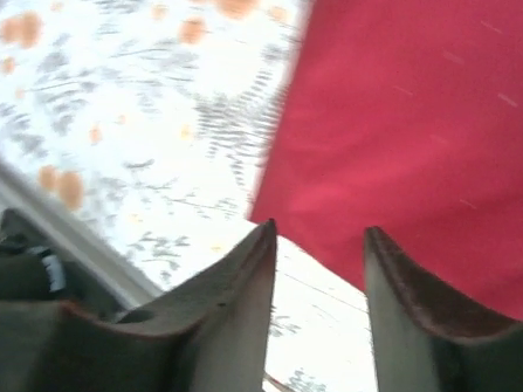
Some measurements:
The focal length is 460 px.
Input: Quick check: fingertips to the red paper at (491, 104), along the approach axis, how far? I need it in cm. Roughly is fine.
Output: 9
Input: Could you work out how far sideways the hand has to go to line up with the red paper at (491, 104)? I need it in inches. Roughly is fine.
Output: right 3
